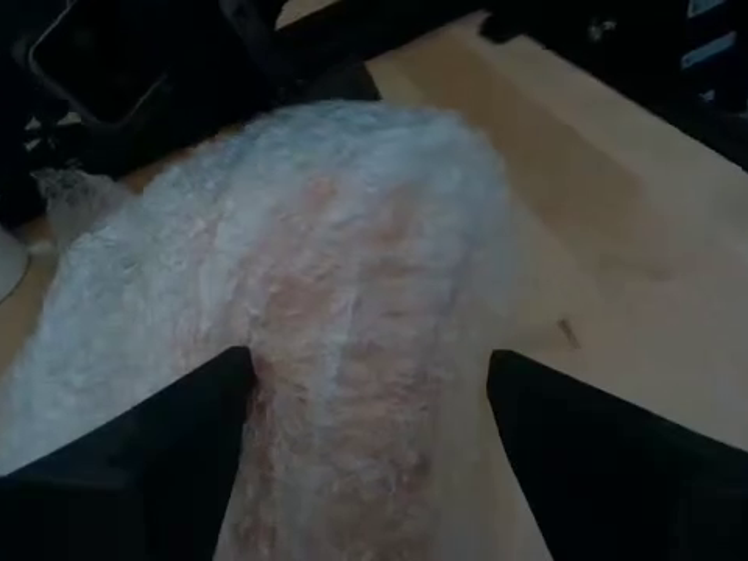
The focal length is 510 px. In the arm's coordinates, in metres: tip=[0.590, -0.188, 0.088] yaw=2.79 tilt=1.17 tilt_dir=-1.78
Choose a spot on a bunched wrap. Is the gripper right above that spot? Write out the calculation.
Bunched wrap: pixel (365, 452)
Spot straight below the gripper: (368, 372)
Gap right in the picture ≈ -0.003 m
Gap up in the picture ≈ -0.014 m
Picture right, in the arm's axes = (cos(yaw), sin(yaw)) = (cos(2.79), sin(2.79)) = (-0.939, 0.344)
Picture up, in the arm's axes = (-sin(yaw), cos(yaw)) = (-0.344, -0.939)
Move = gap right * picture right + gap up * picture up = -0.003 * (-0.939, 0.344) + (-0.014) * (-0.344, -0.939) = (0.008, 0.012) m
Target = tip + move = (0.590, -0.188) + (0.008, 0.012) = (0.598, -0.176) m
Distance to move = sqrt(0.008^2 + 0.012^2) = 0.014 m
Lined up (within 0.02 m)? 0.014 < 0.02, so yes
